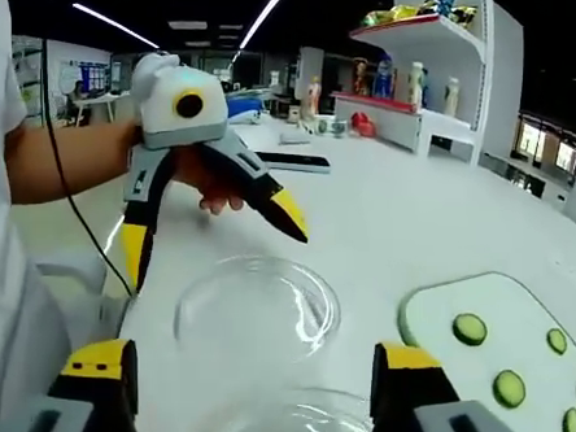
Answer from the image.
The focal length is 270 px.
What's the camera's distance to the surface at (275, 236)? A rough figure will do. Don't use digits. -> Twenty-eight centimetres
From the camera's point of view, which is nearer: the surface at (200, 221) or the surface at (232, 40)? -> The surface at (200, 221)
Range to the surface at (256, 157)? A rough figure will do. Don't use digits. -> Twenty-five centimetres
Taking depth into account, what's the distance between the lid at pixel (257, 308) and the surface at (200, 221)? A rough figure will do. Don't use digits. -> Fourteen centimetres
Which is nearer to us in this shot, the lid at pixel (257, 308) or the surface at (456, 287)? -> The lid at pixel (257, 308)
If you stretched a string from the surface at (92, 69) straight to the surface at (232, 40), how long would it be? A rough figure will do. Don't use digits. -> Three hundred forty centimetres
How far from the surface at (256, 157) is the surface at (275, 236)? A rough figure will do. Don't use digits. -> Eight centimetres
